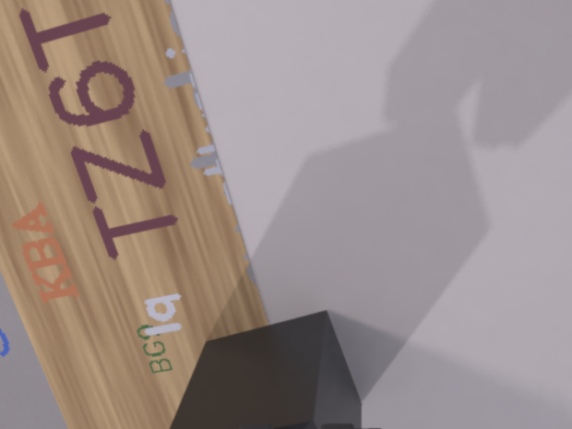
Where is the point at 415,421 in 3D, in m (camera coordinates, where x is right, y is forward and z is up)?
(0.030, 0.162, -0.047)

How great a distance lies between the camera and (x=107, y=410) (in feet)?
0.560

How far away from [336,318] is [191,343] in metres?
0.034

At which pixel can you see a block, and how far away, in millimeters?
(270, 381), 134 millimeters

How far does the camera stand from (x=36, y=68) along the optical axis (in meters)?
0.142

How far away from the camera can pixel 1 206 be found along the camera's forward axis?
0.506 ft

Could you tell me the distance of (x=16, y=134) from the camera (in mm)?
148

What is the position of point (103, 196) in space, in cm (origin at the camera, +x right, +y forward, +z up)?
(-3.9, 15.1, 0.4)

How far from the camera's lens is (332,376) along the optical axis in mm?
141

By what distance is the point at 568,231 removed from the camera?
14.2 centimetres

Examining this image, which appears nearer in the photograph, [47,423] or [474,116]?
[474,116]

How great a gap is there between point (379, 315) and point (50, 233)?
0.075 meters

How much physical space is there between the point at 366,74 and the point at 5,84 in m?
0.074

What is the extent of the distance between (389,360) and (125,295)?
0.199 ft

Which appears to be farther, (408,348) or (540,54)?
(408,348)

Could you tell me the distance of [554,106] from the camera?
13.4 cm

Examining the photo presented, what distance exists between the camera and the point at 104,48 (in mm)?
139
